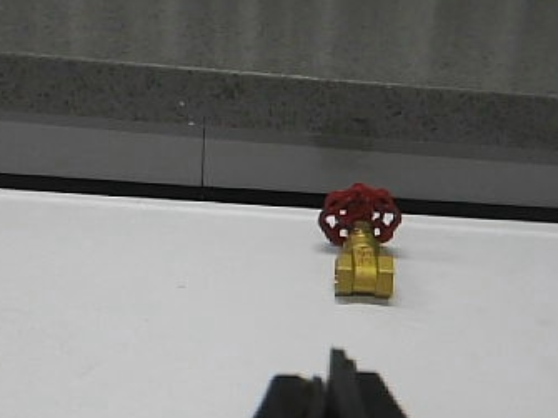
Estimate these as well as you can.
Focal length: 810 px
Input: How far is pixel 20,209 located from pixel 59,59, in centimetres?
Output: I get 10.4 cm.
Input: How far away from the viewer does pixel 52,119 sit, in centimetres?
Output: It's 57.1 cm away.
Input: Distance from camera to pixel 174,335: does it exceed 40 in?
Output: no
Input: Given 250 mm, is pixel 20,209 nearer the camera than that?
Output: no
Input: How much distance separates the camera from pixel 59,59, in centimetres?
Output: 54.4 cm, roughly.
